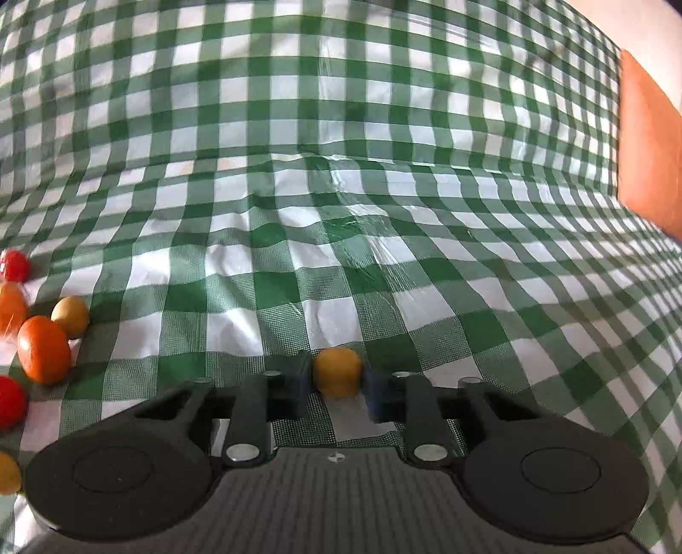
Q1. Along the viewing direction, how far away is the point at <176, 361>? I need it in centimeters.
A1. 14.9 cm

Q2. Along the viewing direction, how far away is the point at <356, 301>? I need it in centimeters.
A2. 19.4 cm

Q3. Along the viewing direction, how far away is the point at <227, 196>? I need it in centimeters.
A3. 27.0 cm

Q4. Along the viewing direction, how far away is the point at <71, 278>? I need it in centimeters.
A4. 17.1 cm

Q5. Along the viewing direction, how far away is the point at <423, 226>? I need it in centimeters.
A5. 28.0 cm

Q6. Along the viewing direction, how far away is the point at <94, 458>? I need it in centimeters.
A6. 4.3 cm

